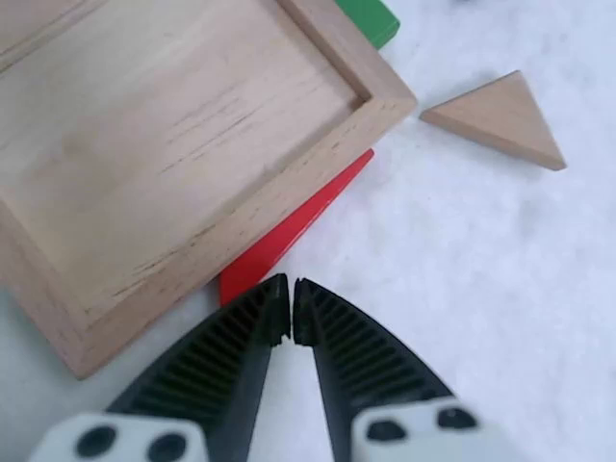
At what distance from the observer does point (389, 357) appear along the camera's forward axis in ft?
0.304

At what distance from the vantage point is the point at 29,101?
12.5 cm

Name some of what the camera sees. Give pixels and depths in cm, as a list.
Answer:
- square wooden tray [289,198]: 12.6 cm
- plain wooden triangle [500,120]: 13.8 cm

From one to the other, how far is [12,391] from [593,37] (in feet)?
0.692

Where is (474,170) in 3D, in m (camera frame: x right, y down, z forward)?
(0.049, -0.019, 0.138)

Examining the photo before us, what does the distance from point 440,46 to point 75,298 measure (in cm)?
13.4

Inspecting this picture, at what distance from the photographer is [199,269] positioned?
12.3 cm

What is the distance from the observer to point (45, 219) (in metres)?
0.122

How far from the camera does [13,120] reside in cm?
12.4

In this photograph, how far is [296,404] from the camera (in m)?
0.128

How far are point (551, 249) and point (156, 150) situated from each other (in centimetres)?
12.4

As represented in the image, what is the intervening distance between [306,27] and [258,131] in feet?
0.113

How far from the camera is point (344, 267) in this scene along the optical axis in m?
0.132

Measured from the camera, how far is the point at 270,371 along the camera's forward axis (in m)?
0.128

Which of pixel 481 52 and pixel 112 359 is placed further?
pixel 481 52

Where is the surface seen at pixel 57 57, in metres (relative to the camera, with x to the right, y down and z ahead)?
(-0.077, -0.051, 0.127)
